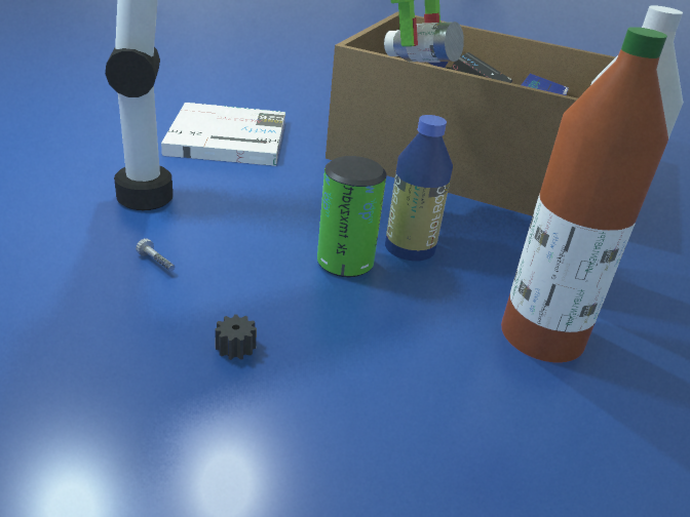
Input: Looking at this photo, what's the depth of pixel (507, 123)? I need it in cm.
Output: 83.8 cm
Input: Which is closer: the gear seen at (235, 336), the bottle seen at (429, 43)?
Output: the gear
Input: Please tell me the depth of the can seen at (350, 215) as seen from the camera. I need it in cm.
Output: 67.5 cm
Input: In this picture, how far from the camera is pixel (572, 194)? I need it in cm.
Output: 54.5 cm
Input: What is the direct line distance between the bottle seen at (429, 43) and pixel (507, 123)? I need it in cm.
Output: 17.3 cm
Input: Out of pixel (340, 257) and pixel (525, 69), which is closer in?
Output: pixel (340, 257)
